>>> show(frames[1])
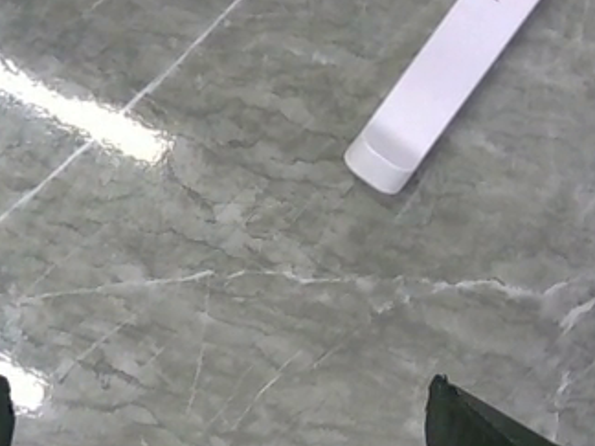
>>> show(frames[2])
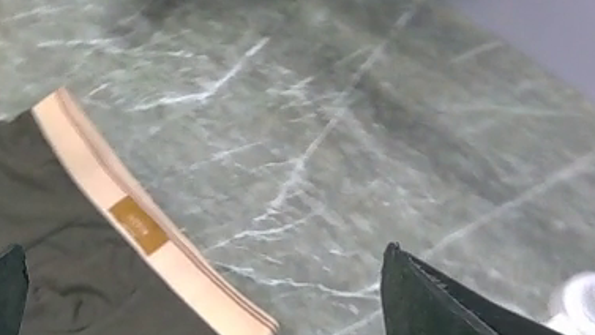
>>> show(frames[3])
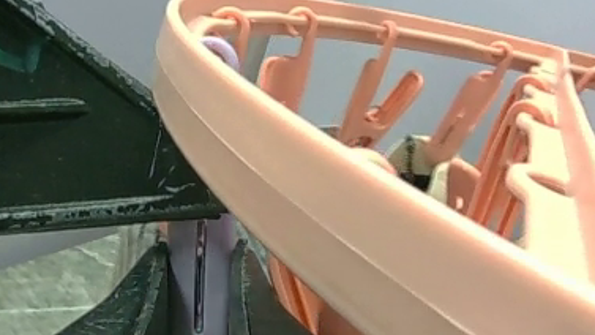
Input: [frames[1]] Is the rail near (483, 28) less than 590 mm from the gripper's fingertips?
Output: Yes
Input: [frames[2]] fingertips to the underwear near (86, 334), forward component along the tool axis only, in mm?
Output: ~139 mm
